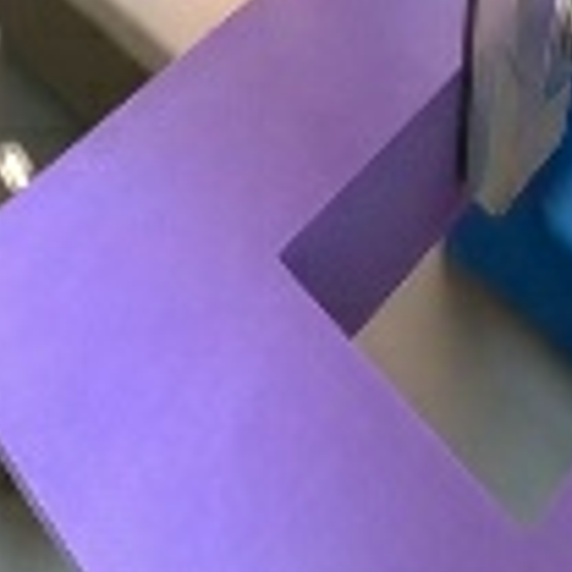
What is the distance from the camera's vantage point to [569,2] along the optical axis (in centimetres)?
11.1

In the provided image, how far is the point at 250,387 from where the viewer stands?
10.1cm

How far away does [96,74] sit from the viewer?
0.250m

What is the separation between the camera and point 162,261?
111mm

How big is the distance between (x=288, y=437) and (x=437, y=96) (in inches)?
1.77

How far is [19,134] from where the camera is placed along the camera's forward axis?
0.275m

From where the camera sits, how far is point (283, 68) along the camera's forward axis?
0.408 ft

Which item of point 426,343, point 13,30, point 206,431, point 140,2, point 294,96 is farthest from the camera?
point 140,2

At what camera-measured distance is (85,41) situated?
0.804 feet

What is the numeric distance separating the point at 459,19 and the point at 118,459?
68 mm

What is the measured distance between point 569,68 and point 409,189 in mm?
27

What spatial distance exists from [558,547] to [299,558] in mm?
27

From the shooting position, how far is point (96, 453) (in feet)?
0.325

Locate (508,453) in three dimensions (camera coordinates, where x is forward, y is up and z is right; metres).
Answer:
(0.222, -0.033, 0.059)

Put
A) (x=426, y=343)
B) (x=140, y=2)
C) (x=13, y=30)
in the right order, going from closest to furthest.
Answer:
(x=426, y=343) → (x=13, y=30) → (x=140, y=2)

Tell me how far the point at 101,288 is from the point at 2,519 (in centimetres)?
13.2

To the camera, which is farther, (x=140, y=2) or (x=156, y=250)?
(x=140, y=2)

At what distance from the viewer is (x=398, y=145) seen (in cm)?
11.9

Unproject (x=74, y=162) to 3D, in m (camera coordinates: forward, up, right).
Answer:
(0.119, 0.013, -0.028)

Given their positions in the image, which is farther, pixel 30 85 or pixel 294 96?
pixel 30 85

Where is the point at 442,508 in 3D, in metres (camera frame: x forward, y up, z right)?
(0.092, -0.018, 0.017)

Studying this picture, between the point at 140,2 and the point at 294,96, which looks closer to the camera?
the point at 294,96
